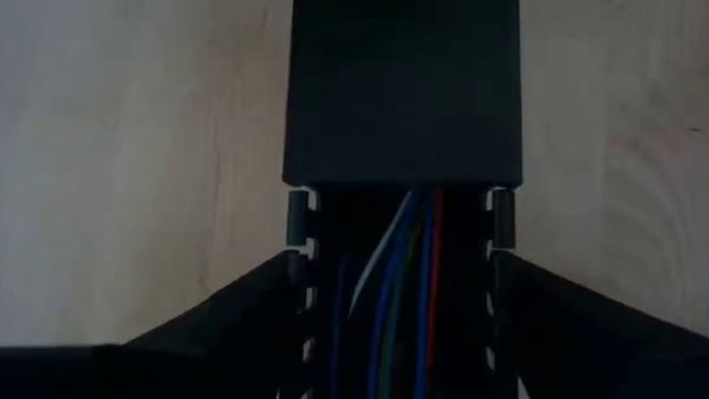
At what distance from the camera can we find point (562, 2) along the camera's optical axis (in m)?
0.127

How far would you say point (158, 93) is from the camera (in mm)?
143

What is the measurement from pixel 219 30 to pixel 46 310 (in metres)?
0.119

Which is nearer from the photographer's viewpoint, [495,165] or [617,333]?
[617,333]

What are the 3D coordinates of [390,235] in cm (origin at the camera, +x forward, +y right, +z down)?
(10.5, 1.0, 1.0)

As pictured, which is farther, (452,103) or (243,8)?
(243,8)

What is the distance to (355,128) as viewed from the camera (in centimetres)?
9.4

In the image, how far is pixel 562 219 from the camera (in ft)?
0.391

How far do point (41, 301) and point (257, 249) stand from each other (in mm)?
83

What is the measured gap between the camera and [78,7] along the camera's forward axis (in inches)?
6.05

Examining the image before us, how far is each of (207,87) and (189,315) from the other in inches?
3.86

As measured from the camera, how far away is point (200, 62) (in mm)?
142

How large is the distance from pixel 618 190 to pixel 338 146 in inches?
3.57

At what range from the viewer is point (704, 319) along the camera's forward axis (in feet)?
0.364

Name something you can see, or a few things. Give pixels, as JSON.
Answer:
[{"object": "cables", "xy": [395, 302]}]

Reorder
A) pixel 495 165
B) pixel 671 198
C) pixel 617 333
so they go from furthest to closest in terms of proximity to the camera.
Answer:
pixel 671 198
pixel 495 165
pixel 617 333

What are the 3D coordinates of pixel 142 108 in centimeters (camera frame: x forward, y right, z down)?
(14.3, -7.8, -3.4)

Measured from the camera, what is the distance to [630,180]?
0.390ft
